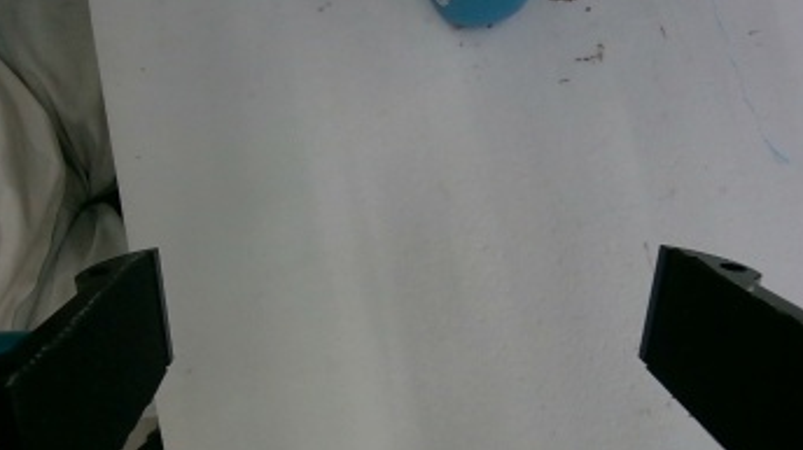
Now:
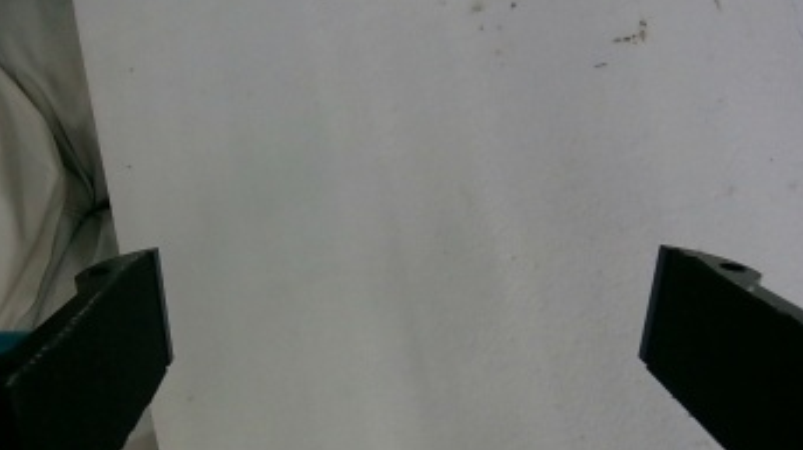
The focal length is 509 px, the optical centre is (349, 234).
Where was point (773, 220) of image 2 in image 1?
[707, 218]
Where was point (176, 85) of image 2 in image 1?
[185, 85]
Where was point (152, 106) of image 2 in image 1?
[162, 103]
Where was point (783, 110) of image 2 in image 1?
[715, 125]
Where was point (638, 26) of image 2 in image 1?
[596, 48]
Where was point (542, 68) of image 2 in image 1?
[514, 82]
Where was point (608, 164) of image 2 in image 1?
[569, 166]
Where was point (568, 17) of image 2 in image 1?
[537, 38]
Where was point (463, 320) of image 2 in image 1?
[440, 301]
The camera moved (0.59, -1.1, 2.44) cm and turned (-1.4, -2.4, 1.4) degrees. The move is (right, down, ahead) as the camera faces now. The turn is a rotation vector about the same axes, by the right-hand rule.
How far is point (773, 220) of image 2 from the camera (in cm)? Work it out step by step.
Same point in image 1: (707, 218)
Lens distortion: small
With the camera's turn undone = (707, 218) rotated by (1.4, 2.4, -1.4) degrees = (740, 196)
Disparity in x = 740 - 773 = -33 px
Pixels from centre = 740 - 349 = 391 px
Depth = (focal length × move right - pixels from centre × move ahead) / disparity = (509 × 0.59 - 391 × 2.44) / (-33) = (300.31 - 954.04) / (-33) = -653.73 / (-33) = 19.8 cm
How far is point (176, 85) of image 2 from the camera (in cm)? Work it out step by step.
Same point in image 1: (185, 85)
Lens distortion: small
With the camera's turn undone = (185, 85) rotated by (1.4, 2.4, -1.4) degrees = (203, 77)
Disparity in x = 203 - 176 = 27 px
Pixels from centre = 203 - 349 = -146 px
Depth = (focal length × move right - pixels from centre × move ahead) / disparity = (509 × 0.59 - (-146) × 2.44) / 27 = (300.31 - (-356.24)) / 27 = 656.55 / 27 = 24.3 cm
